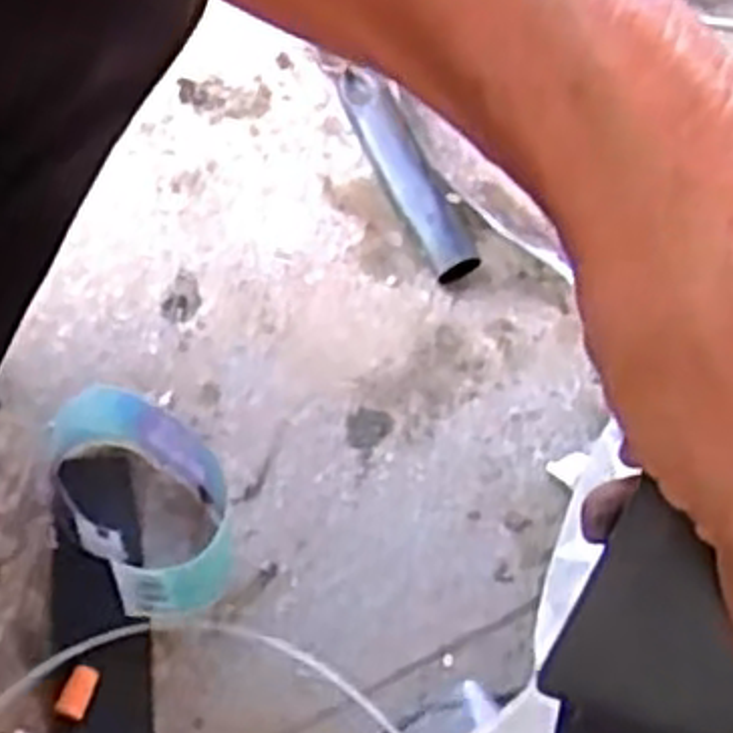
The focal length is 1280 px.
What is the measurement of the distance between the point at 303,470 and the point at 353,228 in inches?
4.53

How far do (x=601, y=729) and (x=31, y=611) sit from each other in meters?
0.267

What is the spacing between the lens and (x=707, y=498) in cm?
21.5

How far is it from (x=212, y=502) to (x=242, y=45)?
0.761 ft

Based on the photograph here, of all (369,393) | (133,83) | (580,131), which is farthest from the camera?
(369,393)

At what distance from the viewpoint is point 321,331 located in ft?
1.797

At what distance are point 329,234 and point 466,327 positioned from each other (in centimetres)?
7.4

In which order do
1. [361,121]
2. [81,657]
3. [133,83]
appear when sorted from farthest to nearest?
[361,121], [81,657], [133,83]

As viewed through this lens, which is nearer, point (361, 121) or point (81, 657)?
point (81, 657)

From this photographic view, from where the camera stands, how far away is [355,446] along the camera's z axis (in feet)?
1.734

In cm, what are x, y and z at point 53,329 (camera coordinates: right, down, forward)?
(-13.3, -1.6, 54.3)

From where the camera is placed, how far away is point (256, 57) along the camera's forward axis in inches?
23.88

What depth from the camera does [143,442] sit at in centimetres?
51.4

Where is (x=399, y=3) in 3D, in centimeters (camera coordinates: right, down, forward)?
(0.5, -5.7, 19.7)

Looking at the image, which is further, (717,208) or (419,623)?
(419,623)

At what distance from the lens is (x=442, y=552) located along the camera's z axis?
20.24 inches

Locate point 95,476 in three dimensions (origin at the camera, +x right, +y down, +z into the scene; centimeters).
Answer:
(-10.9, 4.3, 51.9)

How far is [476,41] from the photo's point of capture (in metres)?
0.193

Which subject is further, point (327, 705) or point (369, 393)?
point (369, 393)

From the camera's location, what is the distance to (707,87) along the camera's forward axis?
0.638 feet

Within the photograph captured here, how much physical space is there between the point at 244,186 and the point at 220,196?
1.2 centimetres

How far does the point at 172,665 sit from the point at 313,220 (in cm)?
20.0

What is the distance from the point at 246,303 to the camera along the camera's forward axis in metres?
0.553
